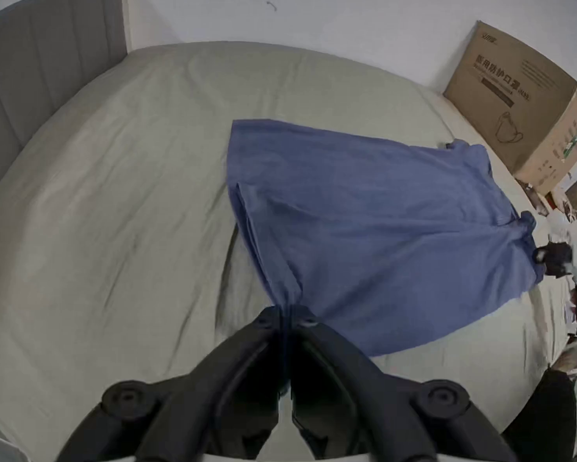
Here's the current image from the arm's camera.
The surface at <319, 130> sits 343 millimetres from the camera.
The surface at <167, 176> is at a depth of 246 millimetres.
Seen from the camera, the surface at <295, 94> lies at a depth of 413 millimetres.
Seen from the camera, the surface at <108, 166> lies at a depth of 238 millimetres.
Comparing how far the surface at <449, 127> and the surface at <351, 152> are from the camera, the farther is the surface at <449, 127>.
